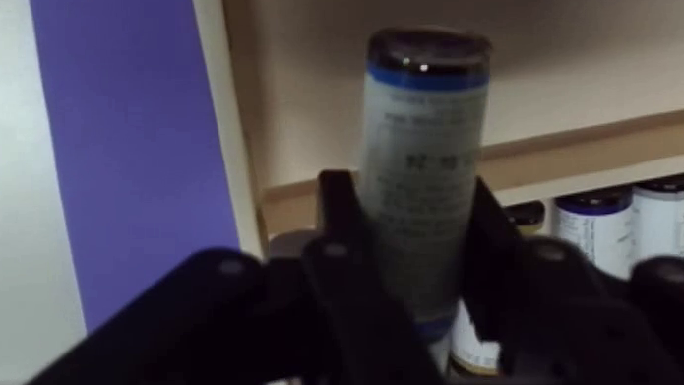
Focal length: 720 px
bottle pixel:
(424,161)
